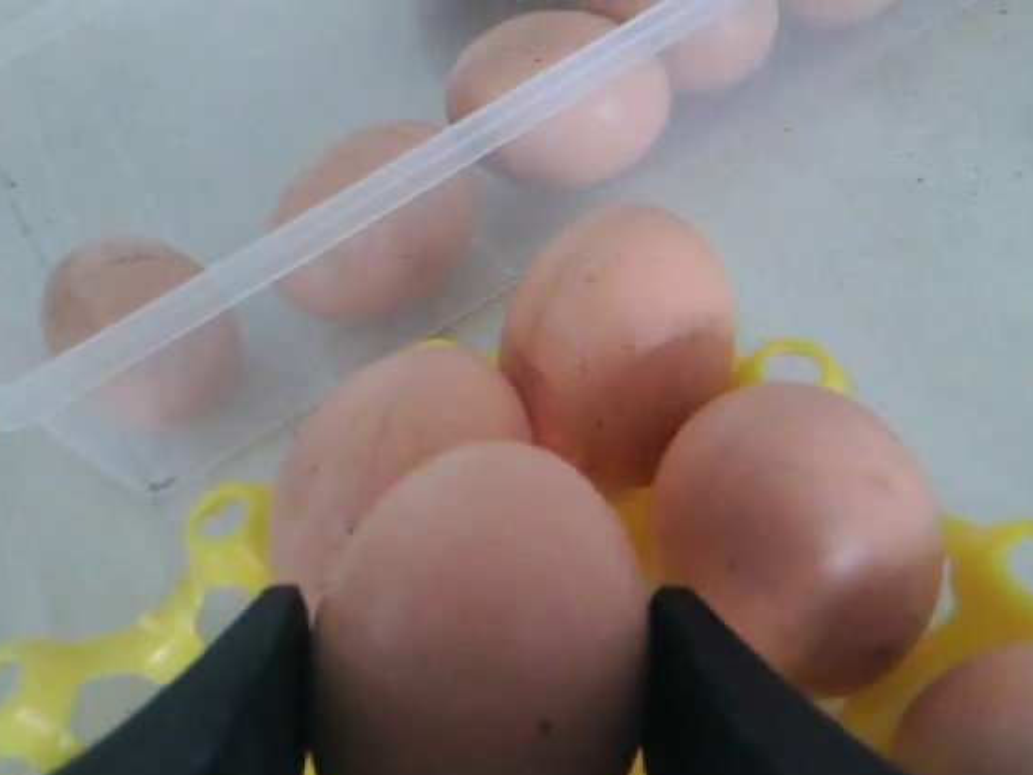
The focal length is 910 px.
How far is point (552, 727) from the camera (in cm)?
9.7
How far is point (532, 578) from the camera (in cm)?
10.1
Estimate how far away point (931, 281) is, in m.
0.220
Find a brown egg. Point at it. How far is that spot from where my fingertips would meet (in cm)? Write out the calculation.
Where the fingertips would meet: at (479, 651), depth ≈ 12.0 cm
Brown egg: at (480, 636), depth ≈ 9.8 cm
Forward = object depth - fingertip depth = 9.8 - 12.0 = -2.2 cm
Right of the fingertips ≈ 0.0 cm
Down from the fingertips ≈ -0.8 cm
Total distance = sqrt(forward^2 + right^2 + down^2) = sqrt((-2.2)^2 + 0.0^2 + (-0.8)^2) = 2.3 cm
